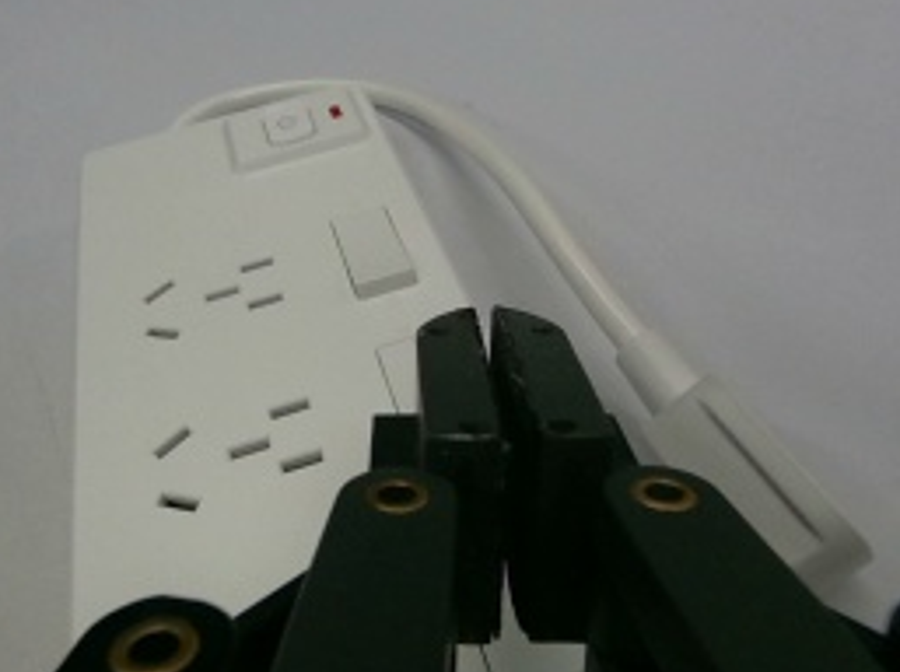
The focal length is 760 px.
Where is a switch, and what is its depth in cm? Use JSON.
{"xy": [376, 260], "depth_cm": 16.9}
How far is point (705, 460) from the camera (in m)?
0.121
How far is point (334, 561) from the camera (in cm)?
6.3
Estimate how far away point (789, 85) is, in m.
0.242
